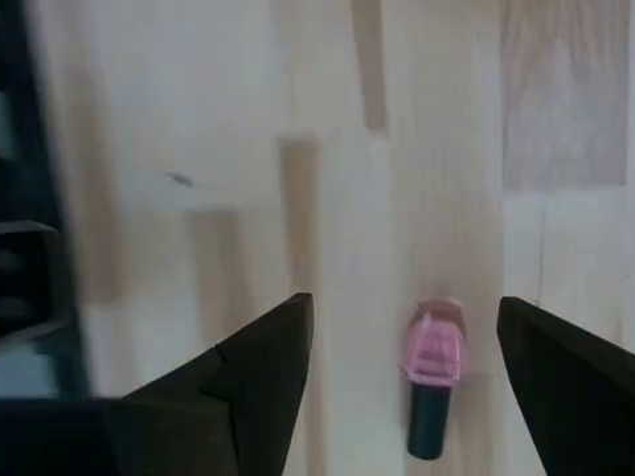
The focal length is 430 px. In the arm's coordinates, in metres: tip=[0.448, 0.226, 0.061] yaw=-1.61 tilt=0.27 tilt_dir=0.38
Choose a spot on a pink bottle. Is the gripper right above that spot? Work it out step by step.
Pink bottle: pixel (434, 358)
Where the gripper would land: (410, 270)
Gap right in the picture ≈ 0.010 m
Gap up in the picture ≈ -0.032 m
Picture right, in the arm's axes = (cos(yaw), sin(yaw)) = (cos(-1.61), sin(-1.61)) = (-0.039, -0.999)
Picture up, in the arm's axes = (-sin(yaw), cos(yaw)) = (0.999, -0.039)
Move = gap right · picture right + gap up · picture up = 0.010 · (-0.039, -0.999) + (-0.032) · (0.999, -0.039) = (-0.032, -0.009) m
New position = tip + move = (0.448, 0.226) + (-0.032, -0.009) = (0.416, 0.217) m
Distance to move = √((-0.032)² + (-0.009)²) = 0.033 m
Lined up (within 0.02 m)? 0.033 ≥ 0.02, so no
